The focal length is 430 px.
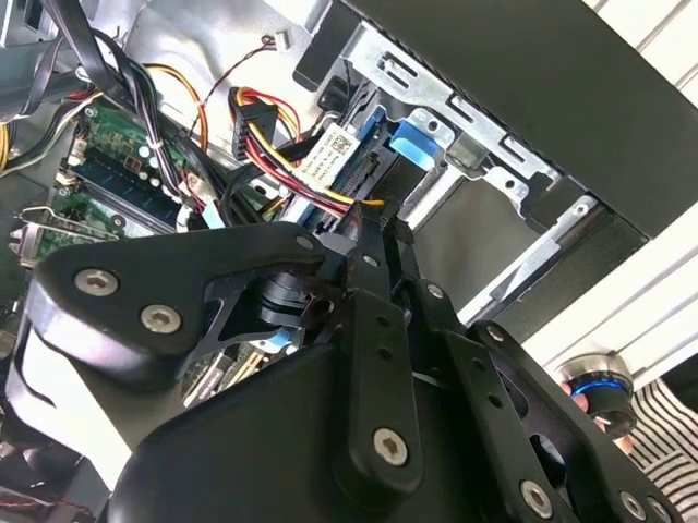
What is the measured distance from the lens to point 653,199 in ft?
0.458

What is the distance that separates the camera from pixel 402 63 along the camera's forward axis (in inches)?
5.03

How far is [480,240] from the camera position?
0.238 metres

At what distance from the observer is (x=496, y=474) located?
0.067m

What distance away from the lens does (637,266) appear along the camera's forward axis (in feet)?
1.153

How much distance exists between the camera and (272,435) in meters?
0.063

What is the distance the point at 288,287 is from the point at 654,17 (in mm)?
303

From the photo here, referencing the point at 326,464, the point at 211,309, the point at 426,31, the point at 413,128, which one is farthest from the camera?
the point at 413,128

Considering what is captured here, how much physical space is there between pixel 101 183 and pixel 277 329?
246 millimetres

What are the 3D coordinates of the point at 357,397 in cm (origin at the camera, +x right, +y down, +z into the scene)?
(0.2, 2.2, 6.9)

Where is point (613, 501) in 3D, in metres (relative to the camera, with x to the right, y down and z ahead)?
(0.048, 0.043, 0.076)

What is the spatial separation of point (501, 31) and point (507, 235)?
106mm

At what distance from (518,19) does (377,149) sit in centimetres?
6.1

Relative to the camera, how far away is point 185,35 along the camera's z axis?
28.2 cm

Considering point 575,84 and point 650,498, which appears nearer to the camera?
point 650,498

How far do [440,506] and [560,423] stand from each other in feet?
0.147

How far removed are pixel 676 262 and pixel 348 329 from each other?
0.373m

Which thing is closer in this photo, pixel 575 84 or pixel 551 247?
pixel 575 84

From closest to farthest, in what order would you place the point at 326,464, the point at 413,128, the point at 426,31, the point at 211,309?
the point at 326,464
the point at 211,309
the point at 426,31
the point at 413,128

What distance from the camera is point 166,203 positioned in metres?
0.313

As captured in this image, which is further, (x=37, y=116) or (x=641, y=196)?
(x=37, y=116)

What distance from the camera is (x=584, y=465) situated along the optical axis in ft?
0.282

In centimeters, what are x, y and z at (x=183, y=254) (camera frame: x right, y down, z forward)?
(-3.2, -0.1, 8.5)
